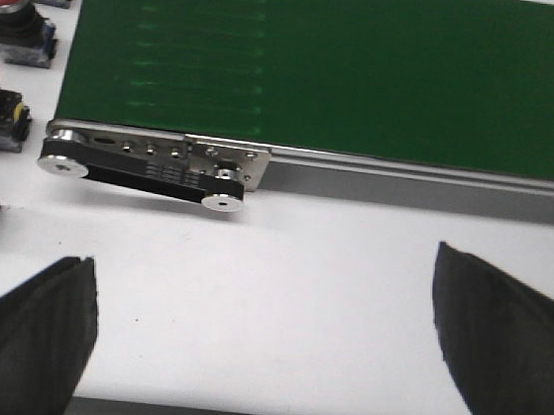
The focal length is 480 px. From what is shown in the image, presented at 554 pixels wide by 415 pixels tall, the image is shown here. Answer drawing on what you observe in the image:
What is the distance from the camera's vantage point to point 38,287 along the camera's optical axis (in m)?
0.082

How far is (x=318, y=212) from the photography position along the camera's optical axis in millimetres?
357

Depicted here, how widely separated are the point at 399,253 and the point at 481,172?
8.1 centimetres

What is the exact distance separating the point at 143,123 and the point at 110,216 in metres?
0.082

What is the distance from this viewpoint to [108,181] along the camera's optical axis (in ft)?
0.969

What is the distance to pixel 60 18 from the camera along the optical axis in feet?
1.244

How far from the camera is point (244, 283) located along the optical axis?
331mm

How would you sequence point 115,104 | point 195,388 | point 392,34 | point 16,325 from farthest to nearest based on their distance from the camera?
point 392,34, point 195,388, point 115,104, point 16,325

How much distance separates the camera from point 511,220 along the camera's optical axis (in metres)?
0.382

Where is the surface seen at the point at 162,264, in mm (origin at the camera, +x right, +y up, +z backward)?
(-77, -38, -326)

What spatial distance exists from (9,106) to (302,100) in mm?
187

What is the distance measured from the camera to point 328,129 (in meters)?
0.301

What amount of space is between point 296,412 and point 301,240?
0.109 meters

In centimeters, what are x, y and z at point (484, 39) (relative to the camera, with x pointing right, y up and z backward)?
(14.8, 12.1, -34.7)

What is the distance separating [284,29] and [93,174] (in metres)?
0.157

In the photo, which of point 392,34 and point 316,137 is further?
point 392,34

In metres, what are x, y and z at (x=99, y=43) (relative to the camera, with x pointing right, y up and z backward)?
(-0.111, 0.103, -0.296)

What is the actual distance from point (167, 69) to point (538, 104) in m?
0.250

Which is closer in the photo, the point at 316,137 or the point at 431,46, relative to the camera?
the point at 316,137

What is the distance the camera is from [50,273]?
0.088 m

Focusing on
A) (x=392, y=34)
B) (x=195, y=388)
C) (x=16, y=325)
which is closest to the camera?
(x=16, y=325)

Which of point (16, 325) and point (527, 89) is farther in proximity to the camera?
point (527, 89)

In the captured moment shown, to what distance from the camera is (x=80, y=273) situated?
0.094 m
